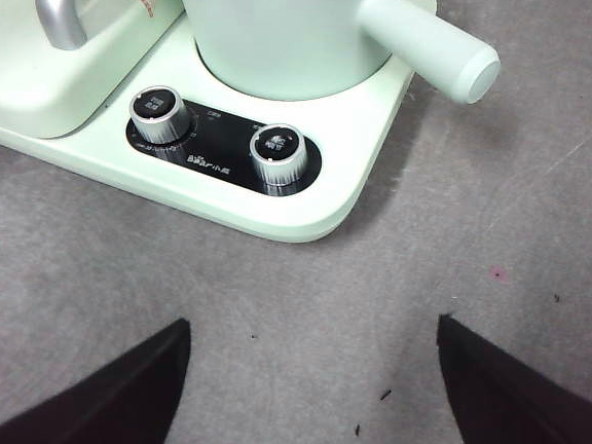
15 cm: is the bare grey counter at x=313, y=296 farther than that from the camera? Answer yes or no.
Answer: yes
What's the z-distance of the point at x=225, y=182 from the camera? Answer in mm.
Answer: 287 mm
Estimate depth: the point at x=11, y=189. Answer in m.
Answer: 0.367 m
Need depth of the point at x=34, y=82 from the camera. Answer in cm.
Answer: 29.8 cm
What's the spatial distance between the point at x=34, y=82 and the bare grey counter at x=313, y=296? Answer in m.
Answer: 0.223 m
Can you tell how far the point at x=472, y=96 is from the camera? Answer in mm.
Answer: 243 mm
